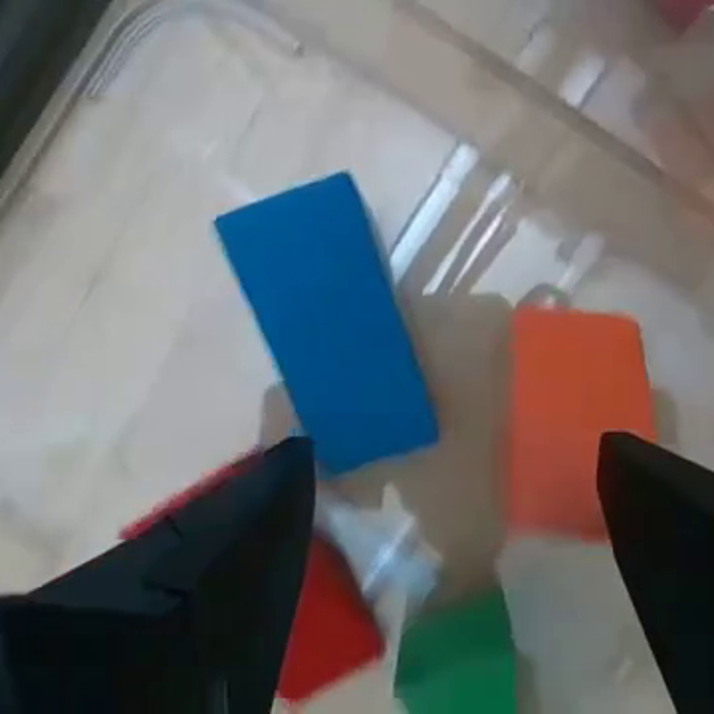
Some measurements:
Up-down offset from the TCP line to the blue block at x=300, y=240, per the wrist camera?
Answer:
1.3 in up.
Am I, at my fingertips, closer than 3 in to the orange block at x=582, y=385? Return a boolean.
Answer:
True
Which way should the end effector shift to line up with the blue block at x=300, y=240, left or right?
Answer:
Left.
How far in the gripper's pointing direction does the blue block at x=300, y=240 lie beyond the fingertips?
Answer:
1.5 in.
